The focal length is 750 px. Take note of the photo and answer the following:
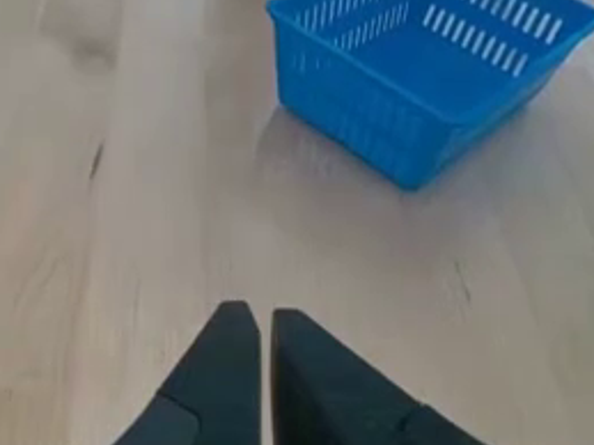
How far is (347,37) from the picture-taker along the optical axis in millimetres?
424

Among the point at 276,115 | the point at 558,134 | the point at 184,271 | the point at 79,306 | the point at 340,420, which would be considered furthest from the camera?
the point at 558,134

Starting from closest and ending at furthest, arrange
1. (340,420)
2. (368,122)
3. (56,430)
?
(340,420)
(56,430)
(368,122)

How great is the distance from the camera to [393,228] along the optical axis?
1.145 ft

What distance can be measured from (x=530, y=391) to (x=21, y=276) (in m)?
0.206

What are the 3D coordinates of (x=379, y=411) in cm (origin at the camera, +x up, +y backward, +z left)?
(-1.9, -7.4, -0.8)

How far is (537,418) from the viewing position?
0.292m

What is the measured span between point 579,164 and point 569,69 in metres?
0.093

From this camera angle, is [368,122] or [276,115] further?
[276,115]

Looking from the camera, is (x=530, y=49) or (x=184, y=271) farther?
(x=530, y=49)

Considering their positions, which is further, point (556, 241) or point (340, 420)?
point (556, 241)

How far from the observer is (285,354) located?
0.288 ft

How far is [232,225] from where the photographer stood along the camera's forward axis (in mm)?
330

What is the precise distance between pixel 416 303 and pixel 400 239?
0.037 meters

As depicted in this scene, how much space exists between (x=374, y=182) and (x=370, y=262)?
0.173 ft

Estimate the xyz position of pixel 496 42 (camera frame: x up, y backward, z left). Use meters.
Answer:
(0.104, -0.443, -0.113)

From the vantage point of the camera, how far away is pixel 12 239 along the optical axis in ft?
0.984

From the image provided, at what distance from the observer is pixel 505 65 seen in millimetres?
443

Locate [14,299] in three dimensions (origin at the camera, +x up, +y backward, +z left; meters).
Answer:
(-0.030, -0.280, 0.110)

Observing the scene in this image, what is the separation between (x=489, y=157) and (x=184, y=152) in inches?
6.29

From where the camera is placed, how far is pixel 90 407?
0.255m

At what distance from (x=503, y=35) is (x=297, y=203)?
17.7 centimetres

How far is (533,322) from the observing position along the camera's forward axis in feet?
1.068
